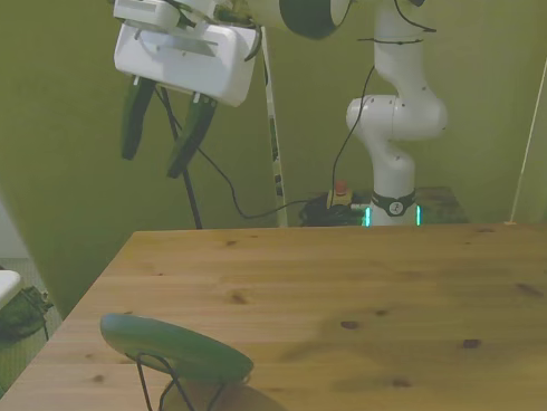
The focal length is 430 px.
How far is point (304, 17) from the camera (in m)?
0.522
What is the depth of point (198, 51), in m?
0.477
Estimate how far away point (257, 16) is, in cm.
56.5
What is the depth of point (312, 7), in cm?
51.3
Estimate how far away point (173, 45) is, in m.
0.494
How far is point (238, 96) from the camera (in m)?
0.473
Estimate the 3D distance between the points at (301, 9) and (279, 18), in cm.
4.5
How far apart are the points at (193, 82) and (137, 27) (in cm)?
12.8
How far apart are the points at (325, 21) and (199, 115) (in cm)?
19.7
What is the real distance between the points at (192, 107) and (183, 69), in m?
0.043
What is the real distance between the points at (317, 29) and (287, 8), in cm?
4.3
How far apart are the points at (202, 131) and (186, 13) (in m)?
0.124
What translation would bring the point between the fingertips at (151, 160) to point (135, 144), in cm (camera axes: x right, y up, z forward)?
-2.7, 2.4, 1.9
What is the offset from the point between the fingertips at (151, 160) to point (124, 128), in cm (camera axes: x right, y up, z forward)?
-3.7, 4.1, 0.8
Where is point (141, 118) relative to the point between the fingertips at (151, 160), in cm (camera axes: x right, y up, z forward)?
-1.7, 5.4, 1.2
